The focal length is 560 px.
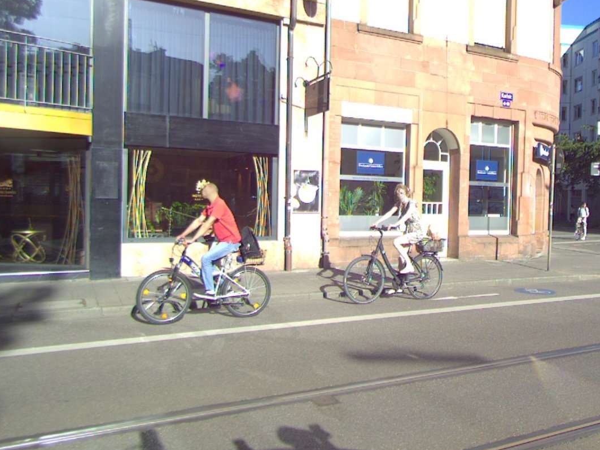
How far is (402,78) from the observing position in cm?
1243

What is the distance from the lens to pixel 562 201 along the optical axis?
5754 cm

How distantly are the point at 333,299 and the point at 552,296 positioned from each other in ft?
11.5

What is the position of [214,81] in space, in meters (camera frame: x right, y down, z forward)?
(-1.65, -2.73, 11.19)

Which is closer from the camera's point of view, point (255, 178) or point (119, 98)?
point (119, 98)

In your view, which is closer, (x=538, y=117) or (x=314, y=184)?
(x=314, y=184)

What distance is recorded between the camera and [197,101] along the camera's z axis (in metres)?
11.1

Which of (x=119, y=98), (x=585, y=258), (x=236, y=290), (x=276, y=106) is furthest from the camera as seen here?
(x=585, y=258)

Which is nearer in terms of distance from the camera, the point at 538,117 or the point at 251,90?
the point at 251,90

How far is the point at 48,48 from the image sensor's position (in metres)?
9.82

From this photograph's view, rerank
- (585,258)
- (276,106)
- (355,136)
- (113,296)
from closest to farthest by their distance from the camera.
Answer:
(113,296)
(276,106)
(355,136)
(585,258)

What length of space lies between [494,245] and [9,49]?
1093 centimetres

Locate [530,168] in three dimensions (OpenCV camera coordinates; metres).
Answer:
(6.34, -1.49, 14.54)

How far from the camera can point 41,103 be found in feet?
31.3

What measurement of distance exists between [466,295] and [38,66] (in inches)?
318

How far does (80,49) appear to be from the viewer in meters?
10.3

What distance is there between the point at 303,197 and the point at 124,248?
3.50m

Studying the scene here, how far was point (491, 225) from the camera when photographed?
14.0 metres

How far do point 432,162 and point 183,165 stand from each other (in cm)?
628

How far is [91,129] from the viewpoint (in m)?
10.0

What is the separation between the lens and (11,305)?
25.5 feet

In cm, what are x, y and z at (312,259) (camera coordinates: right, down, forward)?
(30, 69, 1177)

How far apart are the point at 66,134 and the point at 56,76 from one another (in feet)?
3.52
